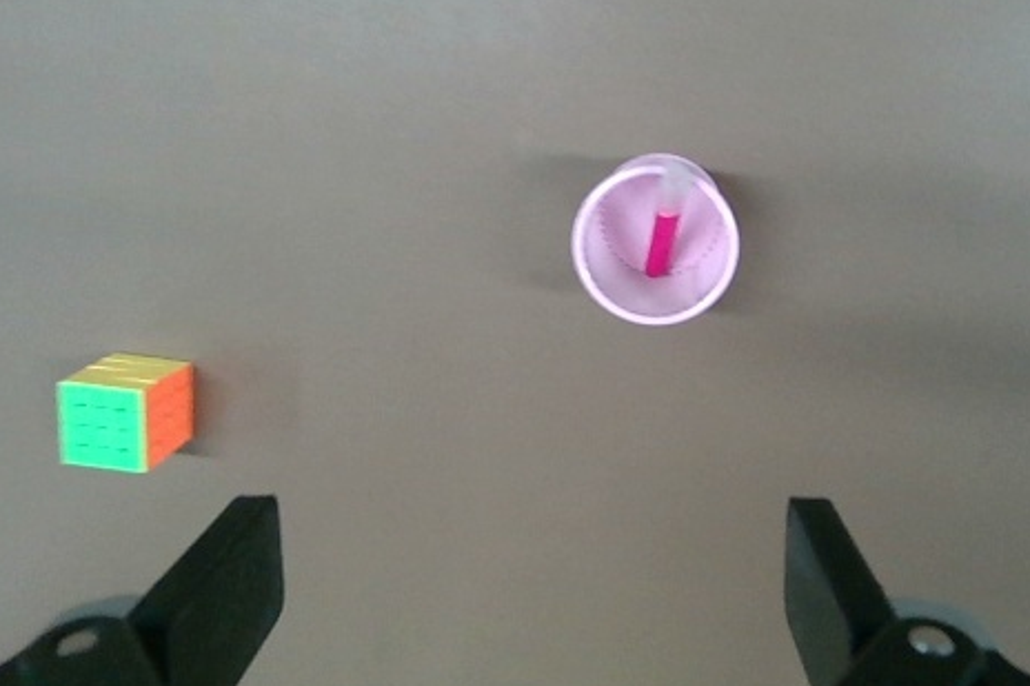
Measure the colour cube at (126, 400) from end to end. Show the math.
Real size ≈ 8.3 cm
Edges: (126, 356), (126, 471)
Size in pixels = 471 - 356 = 115 px
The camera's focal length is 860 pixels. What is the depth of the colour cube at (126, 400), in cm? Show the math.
Distance = focal length * real size / size in pixels = 860 * 8.3 / 115 = 62.1 cm
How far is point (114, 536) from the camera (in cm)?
65.8
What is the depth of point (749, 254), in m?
0.565
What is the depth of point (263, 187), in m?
0.593
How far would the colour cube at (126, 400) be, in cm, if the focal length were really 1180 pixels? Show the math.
Distance = focal length * real size / size in pixels = 1180 * 8.3 / 115 = 85.2 cm
